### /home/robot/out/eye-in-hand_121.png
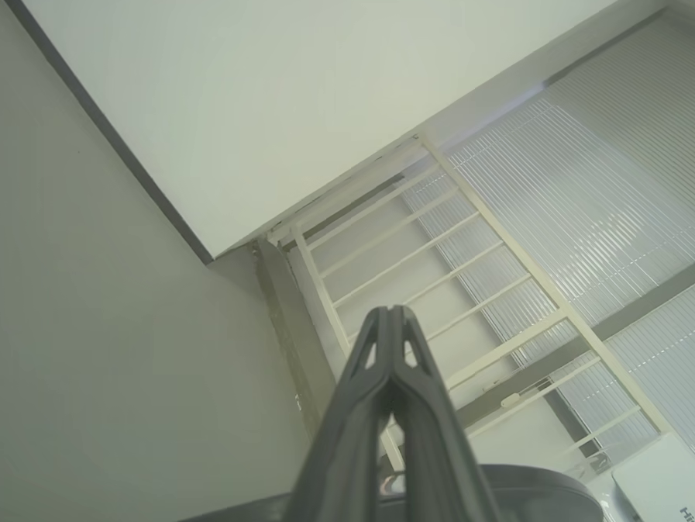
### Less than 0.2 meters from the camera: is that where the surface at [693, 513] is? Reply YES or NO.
NO

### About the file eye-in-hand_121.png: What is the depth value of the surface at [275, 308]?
1.72 meters

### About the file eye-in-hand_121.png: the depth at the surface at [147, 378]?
0.95 meters

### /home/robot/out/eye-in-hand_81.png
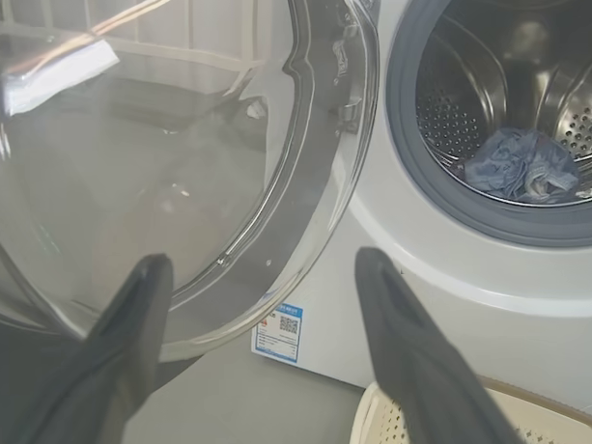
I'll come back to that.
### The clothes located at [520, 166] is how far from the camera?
0.60 meters

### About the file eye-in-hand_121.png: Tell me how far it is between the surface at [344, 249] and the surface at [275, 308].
0.42 meters

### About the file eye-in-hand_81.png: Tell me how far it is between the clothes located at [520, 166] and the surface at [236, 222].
0.40 meters

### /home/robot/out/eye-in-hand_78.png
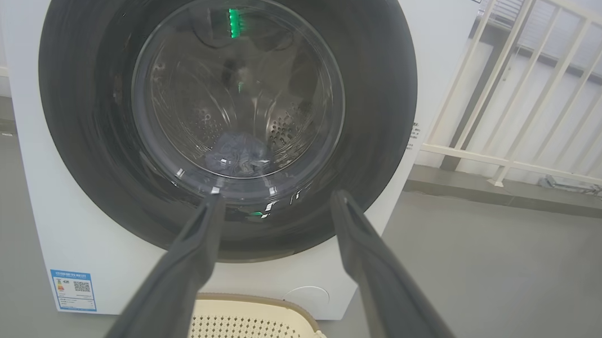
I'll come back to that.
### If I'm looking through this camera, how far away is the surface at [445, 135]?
1.66 meters

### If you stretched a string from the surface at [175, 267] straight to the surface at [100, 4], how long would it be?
0.35 meters

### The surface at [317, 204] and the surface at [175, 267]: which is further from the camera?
the surface at [317, 204]

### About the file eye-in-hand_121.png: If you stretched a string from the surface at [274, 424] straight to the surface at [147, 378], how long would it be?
0.46 meters

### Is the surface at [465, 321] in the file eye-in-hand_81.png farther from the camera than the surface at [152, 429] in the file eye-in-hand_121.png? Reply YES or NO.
NO

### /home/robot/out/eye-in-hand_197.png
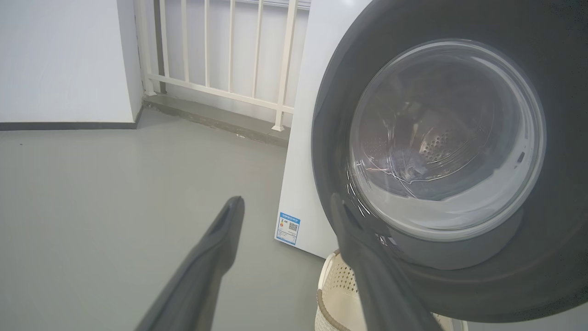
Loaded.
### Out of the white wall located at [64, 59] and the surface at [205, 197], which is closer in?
the surface at [205, 197]

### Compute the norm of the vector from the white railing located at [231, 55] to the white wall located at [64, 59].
0.88 meters

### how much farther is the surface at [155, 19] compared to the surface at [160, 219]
0.67 meters

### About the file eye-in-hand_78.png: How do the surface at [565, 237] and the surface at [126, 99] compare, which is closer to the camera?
the surface at [126, 99]

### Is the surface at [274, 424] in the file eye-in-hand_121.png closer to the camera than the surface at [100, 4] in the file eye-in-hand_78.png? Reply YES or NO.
NO

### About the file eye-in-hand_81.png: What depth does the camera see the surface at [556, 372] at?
0.57 meters

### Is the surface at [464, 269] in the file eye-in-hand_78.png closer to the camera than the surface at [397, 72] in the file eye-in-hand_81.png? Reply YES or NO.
NO

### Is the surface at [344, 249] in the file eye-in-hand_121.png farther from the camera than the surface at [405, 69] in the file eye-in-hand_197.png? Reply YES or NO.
YES

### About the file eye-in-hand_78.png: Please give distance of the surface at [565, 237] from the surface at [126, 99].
2.00 meters

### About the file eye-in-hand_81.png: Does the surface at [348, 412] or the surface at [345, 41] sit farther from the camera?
the surface at [348, 412]

